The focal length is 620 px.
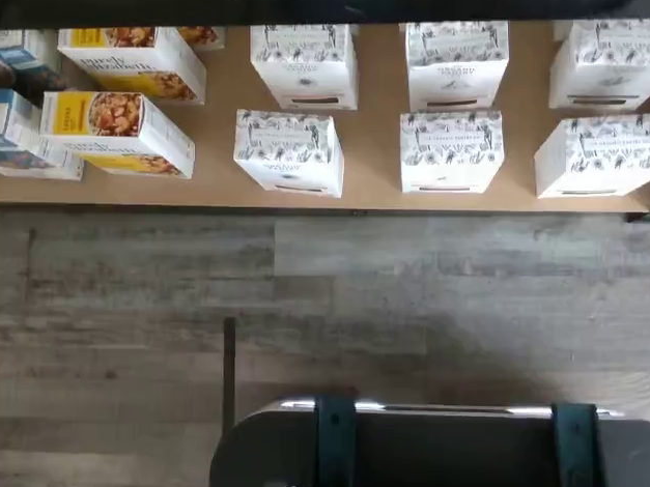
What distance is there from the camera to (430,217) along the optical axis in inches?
39.43

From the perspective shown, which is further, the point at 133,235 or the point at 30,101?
the point at 133,235

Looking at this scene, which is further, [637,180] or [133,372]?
[133,372]

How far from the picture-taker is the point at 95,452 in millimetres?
1025

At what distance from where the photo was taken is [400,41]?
975mm

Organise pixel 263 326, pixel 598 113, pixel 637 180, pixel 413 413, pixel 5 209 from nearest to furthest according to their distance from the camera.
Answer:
1. pixel 413 413
2. pixel 637 180
3. pixel 598 113
4. pixel 263 326
5. pixel 5 209

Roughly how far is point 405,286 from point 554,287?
227mm

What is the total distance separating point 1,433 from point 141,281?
1.125ft

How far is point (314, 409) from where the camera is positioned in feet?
2.12

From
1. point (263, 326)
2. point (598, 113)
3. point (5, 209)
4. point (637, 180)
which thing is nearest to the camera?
point (637, 180)

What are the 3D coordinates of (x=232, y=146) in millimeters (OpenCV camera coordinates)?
(-145, -152, 990)

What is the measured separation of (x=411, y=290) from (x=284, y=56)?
409 millimetres

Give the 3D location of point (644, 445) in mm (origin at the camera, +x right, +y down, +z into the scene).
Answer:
(310, 195, 602)

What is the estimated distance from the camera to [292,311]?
3.320 feet

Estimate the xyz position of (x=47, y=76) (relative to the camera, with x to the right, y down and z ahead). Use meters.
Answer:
(-0.393, -0.237, 0.903)

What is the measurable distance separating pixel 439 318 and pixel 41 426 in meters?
0.68

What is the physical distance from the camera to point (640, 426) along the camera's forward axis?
60.9 cm

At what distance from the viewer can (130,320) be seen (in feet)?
3.43

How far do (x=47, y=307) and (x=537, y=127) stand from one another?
33.17 inches

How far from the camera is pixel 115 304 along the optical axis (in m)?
1.05

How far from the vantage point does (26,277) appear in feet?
3.54

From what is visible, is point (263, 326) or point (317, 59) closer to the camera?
point (317, 59)

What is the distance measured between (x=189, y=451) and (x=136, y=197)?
41.3 centimetres
